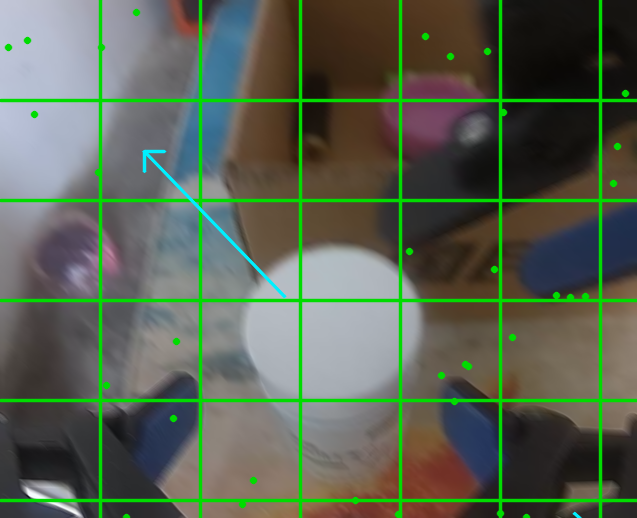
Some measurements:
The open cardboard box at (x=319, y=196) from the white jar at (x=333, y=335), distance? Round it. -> approximately 7 centimeters
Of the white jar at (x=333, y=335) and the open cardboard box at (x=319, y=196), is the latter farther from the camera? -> yes
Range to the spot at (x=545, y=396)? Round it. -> approximately 25 centimeters
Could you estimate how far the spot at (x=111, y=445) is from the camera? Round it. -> approximately 8 centimeters
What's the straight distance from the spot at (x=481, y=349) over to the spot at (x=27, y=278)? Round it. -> approximately 90 centimeters
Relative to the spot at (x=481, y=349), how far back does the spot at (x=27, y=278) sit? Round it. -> approximately 63 centimeters
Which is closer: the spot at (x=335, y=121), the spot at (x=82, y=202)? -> the spot at (x=335, y=121)
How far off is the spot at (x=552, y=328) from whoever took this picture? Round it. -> approximately 27 centimeters
